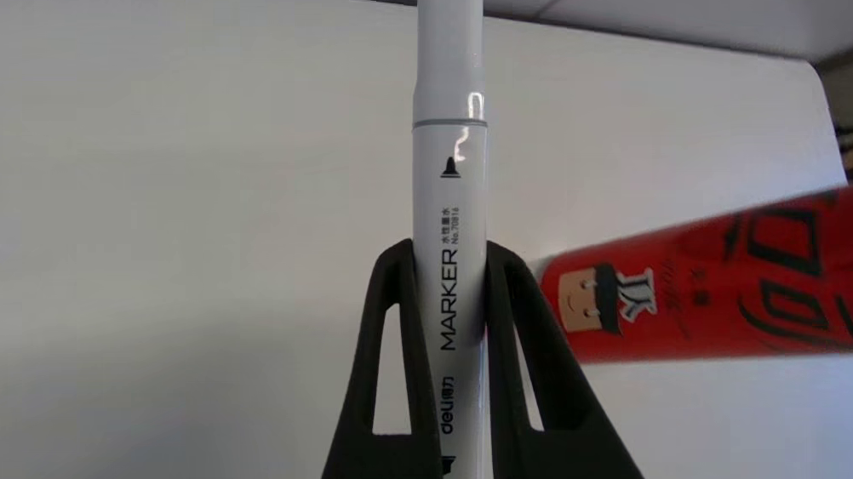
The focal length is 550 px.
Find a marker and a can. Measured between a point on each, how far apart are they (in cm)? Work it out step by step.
Marker: pixel (450, 89), depth ≈ 11.0 cm
Can: pixel (802, 275), depth ≈ 17.4 cm
Gap in the image plane ≈ 12.3 cm
Depth gap = 17.4 - 11.0 = 6.4 cm
Distance = sqrt(gap in the image plane^2 + depth gap^2) = sqrt(12.3^2 + 6.4^2) = 13.9 cm
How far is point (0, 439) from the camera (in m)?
0.157
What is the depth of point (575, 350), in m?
0.251
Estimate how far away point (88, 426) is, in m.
0.169
